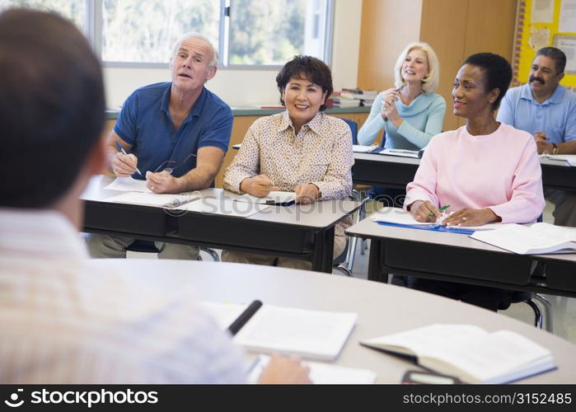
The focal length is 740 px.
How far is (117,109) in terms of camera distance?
5180mm

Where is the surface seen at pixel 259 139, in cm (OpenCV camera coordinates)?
(-13, -29, 323)

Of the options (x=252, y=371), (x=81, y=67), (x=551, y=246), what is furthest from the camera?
(x=551, y=246)

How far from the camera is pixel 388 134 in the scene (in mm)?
4703

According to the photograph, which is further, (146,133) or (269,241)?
(146,133)

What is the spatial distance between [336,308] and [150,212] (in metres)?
1.32

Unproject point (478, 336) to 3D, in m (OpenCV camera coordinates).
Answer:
(0.37, 0.26, 1.45)

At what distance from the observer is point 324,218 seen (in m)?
2.70

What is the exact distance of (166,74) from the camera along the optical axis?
569 centimetres

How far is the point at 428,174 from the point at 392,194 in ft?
4.52

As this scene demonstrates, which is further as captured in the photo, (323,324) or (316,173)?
(316,173)

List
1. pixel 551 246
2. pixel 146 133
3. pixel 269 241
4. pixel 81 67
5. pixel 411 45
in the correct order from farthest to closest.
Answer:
pixel 411 45 → pixel 146 133 → pixel 269 241 → pixel 551 246 → pixel 81 67

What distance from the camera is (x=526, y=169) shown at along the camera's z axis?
9.35 ft

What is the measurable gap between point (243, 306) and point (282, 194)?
4.72 feet

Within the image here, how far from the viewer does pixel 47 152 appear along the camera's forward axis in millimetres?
685

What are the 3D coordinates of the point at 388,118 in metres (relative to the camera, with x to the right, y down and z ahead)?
(0.63, -0.55, 4.62)

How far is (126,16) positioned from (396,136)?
2222 mm

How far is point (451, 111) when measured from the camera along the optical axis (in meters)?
7.23

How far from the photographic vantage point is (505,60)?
3100 millimetres

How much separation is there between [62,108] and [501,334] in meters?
1.07

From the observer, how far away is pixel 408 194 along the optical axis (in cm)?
291

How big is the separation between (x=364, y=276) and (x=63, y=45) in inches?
146

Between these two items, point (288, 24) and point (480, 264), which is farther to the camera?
point (288, 24)
